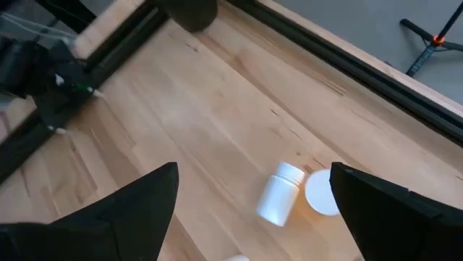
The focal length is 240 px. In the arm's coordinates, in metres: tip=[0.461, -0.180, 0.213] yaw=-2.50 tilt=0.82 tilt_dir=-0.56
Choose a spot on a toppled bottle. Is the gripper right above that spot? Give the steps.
Toppled bottle: at (281, 192)
Going straight down, the gripper lands at: (305, 206)
Error right in the image: about -0.023 m
Error up in the image: about 0.013 m
Image right, in the arm's axes = (cos(yaw), sin(yaw)) = (cos(-2.50), sin(-2.50)) = (-0.801, -0.598)
Image up, in the arm's axes = (-sin(yaw), cos(yaw)) = (0.598, -0.801)
Move = error right * image right + error up * image up = -0.023 * (-0.801, -0.598) + 0.013 * (0.598, -0.801) = (0.026, 0.003) m
New position = tip + move = (0.461, -0.180) + (0.026, 0.003) = (0.487, -0.177) m
Length of the move = sqrt(0.026^2 + 0.003^2) = 0.026 m
Lined up (within 0.02 m)? 0.026 >= 0.02, so no
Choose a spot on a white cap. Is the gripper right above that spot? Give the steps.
White cap: at (323, 191)
Going straight down, the gripper lands at: (305, 206)
Error right in the image: about 0.025 m
Error up in the image: about 0.008 m
Image right, in the arm's axes = (cos(yaw), sin(yaw)) = (cos(-2.50), sin(-2.50)) = (-0.801, -0.598)
Image up, in the arm's axes = (-sin(yaw), cos(yaw)) = (0.598, -0.801)
Move = error right * image right + error up * image up = 0.025 * (-0.801, -0.598) + 0.008 * (0.598, -0.801) = (-0.015, -0.021) m
New position = tip + move = (0.461, -0.180) + (-0.015, -0.021) = (0.446, -0.201) m
Length of the move = sqrt((-0.015)^2 + (-0.021)^2) = 0.026 m
Lined up (within 0.02 m)? 0.026 >= 0.02, so no
